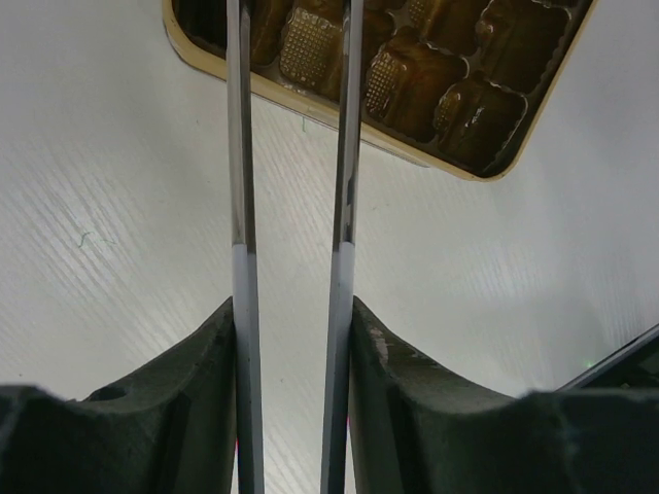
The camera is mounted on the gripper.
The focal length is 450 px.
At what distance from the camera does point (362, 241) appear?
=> About 28.3 centimeters.
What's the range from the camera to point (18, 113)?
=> About 19.9 centimeters.
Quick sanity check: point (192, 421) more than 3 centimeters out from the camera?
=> Yes.
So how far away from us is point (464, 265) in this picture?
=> About 31.6 centimeters.
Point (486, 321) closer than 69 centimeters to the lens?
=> Yes.
